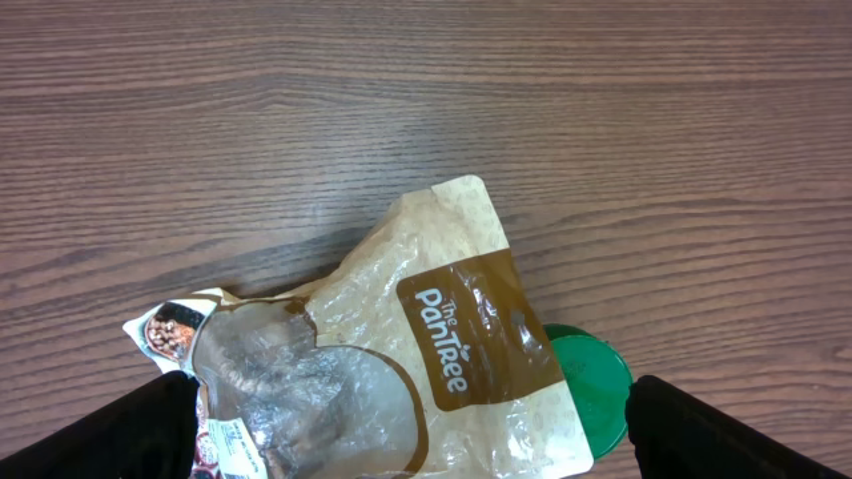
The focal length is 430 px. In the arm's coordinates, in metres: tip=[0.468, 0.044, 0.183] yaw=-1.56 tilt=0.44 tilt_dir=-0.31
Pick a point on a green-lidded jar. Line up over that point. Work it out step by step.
Green-lidded jar: pixel (595, 370)
Where the gripper would land: (386, 305)
Offset right in the picture ≈ 0.101 m
Offset up in the picture ≈ -0.030 m
Picture right, in the arm's axes = (cos(yaw), sin(yaw)) = (cos(-1.56), sin(-1.56)) = (0.011, -1.000)
Picture up, in the arm's axes = (-sin(yaw), cos(yaw)) = (1.000, 0.011)
Move = offset right × picture right + offset up × picture up = 0.101 × (0.011, -1.000) + (-0.030) × (1.000, 0.011) = (-0.029, -0.101) m
Goal = tip + move = (0.468, 0.044) + (-0.029, -0.101) = (0.439, -0.057) m
Length of the move = √((-0.029)² + (-0.101)²) = 0.105 m
Lined up to begin with (within 0.02 m)? 0.105 ≥ 0.02, so no
